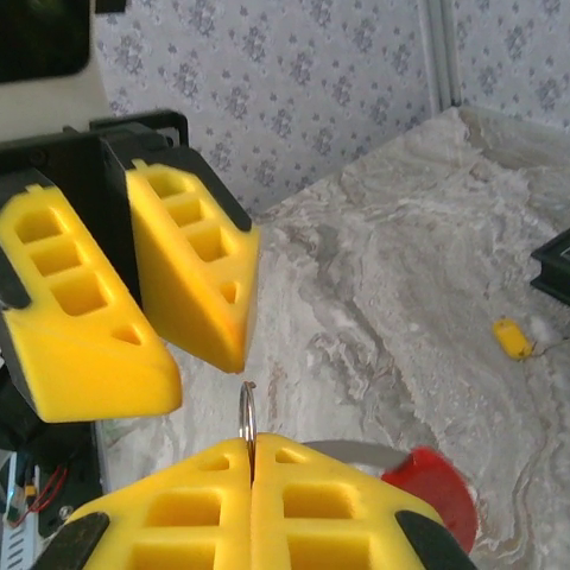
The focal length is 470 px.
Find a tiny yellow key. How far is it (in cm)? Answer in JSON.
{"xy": [507, 331], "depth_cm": 44.1}
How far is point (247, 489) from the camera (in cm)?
7.0
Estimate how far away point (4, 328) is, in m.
0.101
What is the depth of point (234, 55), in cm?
68.5
